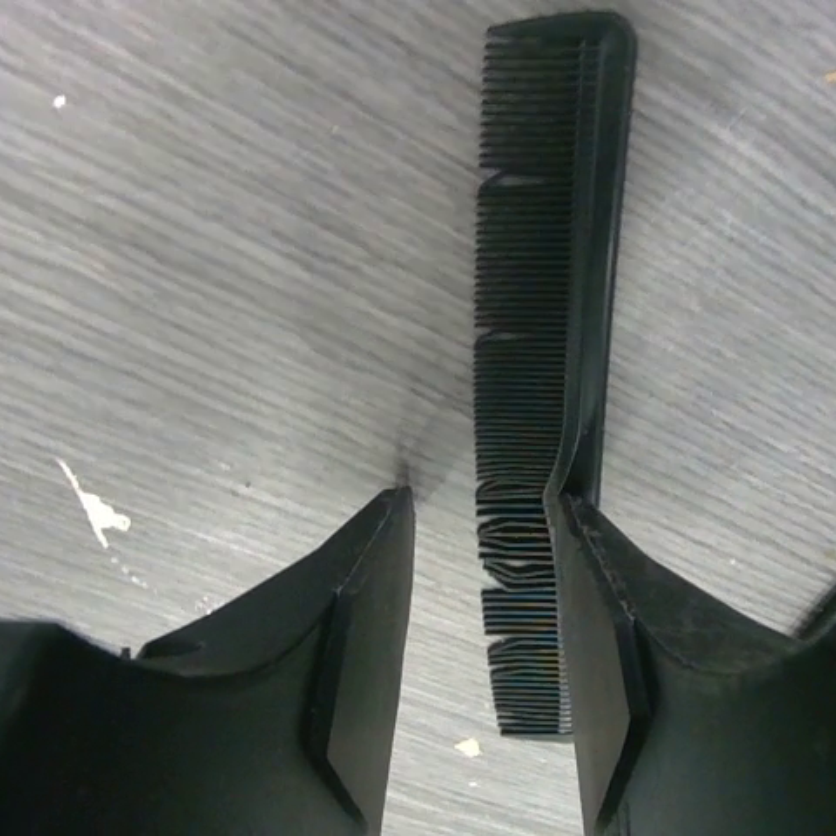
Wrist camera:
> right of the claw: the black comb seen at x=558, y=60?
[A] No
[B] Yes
B
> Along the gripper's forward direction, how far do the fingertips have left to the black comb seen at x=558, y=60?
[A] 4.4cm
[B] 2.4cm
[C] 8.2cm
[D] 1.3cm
B
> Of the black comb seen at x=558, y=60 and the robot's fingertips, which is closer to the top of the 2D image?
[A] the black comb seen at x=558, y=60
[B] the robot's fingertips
A
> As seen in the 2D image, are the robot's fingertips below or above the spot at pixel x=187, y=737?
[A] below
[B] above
B
